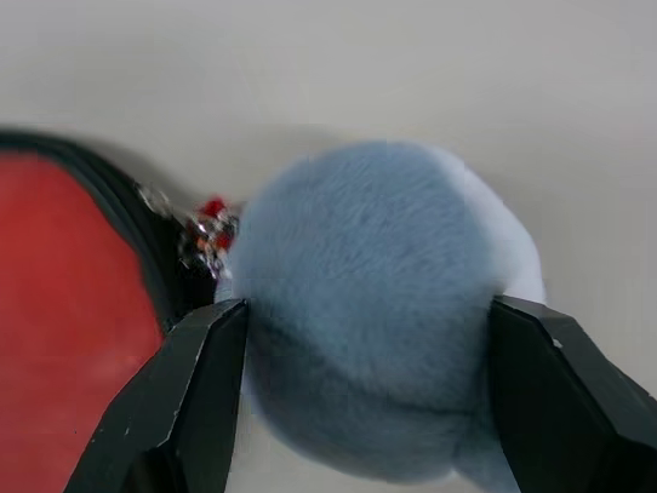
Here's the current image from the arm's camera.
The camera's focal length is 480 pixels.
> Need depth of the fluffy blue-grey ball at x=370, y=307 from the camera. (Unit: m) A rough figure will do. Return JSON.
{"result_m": 0.09}
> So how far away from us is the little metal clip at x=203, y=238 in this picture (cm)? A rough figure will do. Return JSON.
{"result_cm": 14}
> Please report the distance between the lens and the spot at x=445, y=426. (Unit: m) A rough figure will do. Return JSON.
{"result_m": 0.09}
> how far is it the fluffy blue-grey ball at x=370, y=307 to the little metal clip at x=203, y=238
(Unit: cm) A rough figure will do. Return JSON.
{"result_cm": 6}
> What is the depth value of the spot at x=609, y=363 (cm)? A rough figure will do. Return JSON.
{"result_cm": 7}
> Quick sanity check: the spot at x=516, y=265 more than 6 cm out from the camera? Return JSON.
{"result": true}
